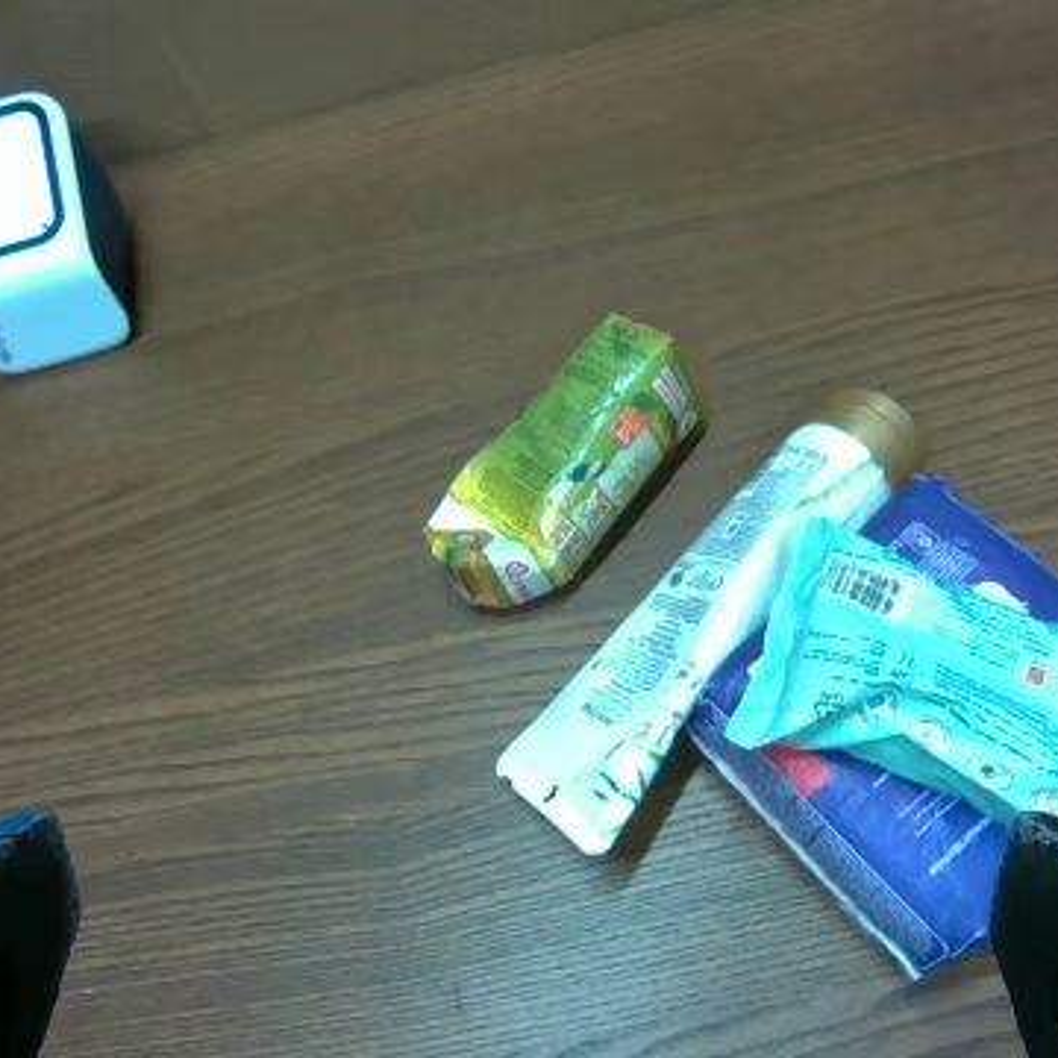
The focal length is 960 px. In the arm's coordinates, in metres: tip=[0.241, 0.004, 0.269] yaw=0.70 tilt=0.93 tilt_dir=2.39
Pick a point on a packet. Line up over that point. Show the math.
Packet: at (542, 495)
Going straight down, the gripper lands at: (653, 988)
Gap right in the image ≈ -0.033 m
Gap up in the image ≈ 0.181 m
Image right, in the arm's axes = (cos(yaw), sin(yaw)) = (cos(0.70), sin(0.70)) = (0.765, 0.644)
Image up, in the arm's axes = (-sin(yaw), cos(yaw)) = (-0.644, 0.765)
Move = gap right * image right + gap up * image up = -0.033 * (0.765, 0.644) + 0.181 * (-0.644, 0.765) = (-0.142, 0.117) m
Target = tip + move = (0.241, 0.004) + (-0.142, 0.117) = (0.099, 0.121) m
Length of the move = sqrt((-0.142)^2 + 0.117^2) = 0.184 m
Lined up already (within 0.02 m)? 0.184 >= 0.02, so no
